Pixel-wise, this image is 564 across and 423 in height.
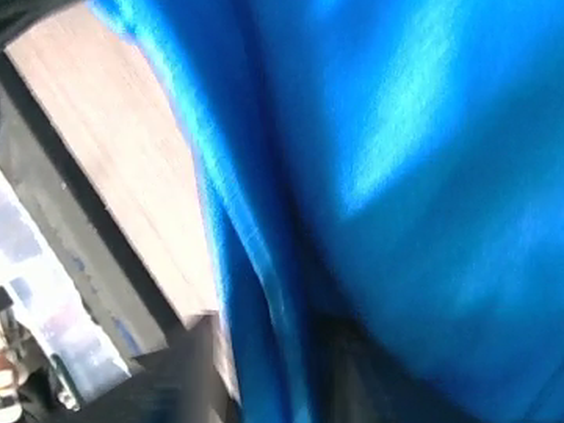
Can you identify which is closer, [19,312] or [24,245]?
[24,245]

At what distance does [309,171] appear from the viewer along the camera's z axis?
0.12 metres

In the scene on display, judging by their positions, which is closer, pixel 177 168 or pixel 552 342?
pixel 552 342

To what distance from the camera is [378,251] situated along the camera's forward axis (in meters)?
0.11

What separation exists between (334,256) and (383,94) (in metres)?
0.03

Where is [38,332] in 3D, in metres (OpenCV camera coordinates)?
(-0.281, 0.140, 0.697)

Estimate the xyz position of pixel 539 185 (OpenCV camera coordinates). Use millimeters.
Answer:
(38, -4, 91)

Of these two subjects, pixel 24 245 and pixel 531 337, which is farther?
pixel 24 245

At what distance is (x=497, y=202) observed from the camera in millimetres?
97

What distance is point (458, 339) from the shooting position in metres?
0.11

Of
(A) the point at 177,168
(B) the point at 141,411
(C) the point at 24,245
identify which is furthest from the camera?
(C) the point at 24,245

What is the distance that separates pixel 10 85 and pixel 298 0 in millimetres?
259

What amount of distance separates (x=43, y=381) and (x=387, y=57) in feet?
3.42

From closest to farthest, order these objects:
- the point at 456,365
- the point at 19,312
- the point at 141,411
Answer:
the point at 141,411, the point at 456,365, the point at 19,312

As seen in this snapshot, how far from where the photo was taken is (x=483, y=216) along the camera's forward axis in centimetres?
9.9

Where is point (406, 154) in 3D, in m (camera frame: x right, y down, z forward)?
(0.021, -0.009, 0.102)

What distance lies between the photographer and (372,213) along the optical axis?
0.11m

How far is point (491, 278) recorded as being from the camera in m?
0.10

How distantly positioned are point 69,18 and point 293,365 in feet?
0.48

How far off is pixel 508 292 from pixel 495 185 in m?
0.02

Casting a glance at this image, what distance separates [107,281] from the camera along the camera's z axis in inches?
13.23

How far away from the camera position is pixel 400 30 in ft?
0.32

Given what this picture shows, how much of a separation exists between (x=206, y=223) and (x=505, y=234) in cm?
11.8
